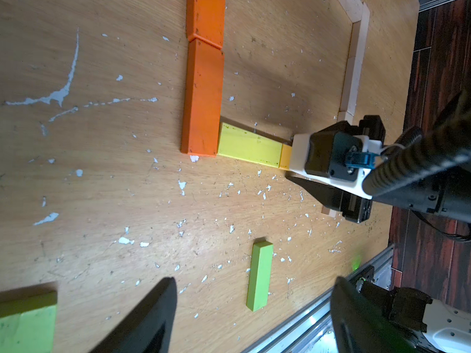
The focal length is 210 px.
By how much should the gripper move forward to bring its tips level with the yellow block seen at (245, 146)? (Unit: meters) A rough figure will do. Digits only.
0.15
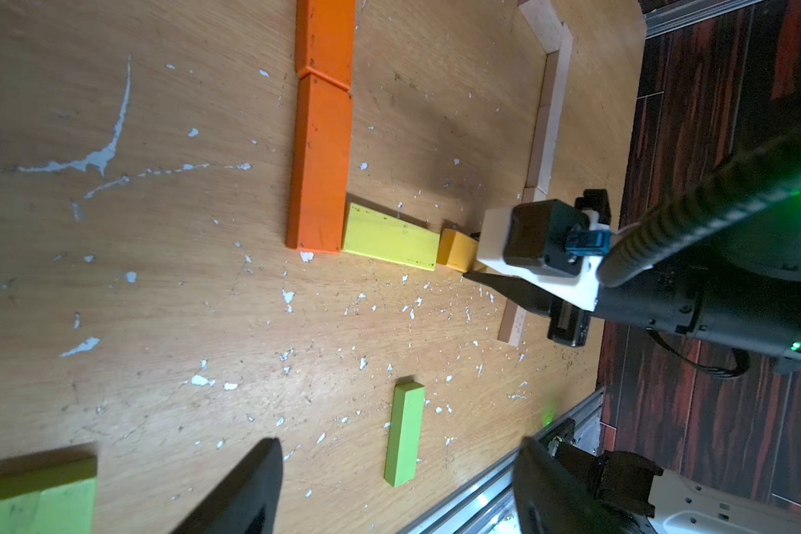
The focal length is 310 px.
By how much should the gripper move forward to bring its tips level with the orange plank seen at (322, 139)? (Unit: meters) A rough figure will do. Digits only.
0.13
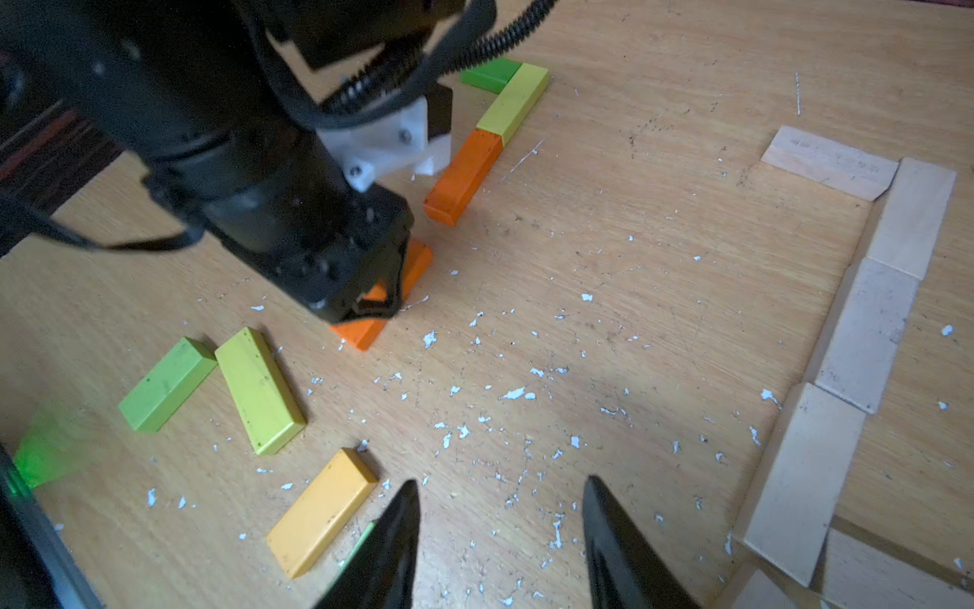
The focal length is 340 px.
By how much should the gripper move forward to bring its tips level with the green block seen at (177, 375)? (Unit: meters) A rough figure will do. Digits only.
0.14
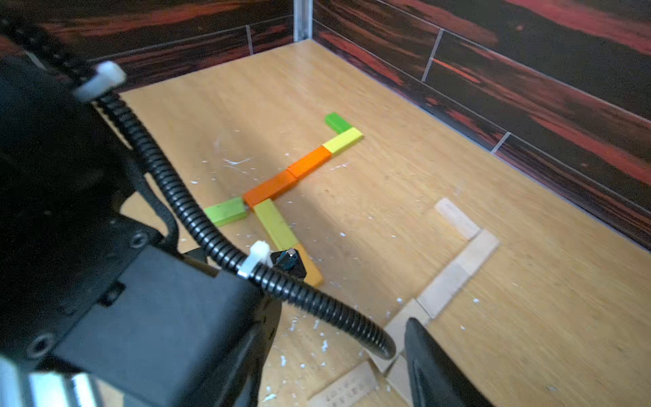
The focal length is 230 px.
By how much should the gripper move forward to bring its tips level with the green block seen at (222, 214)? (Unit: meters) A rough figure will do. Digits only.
0.24
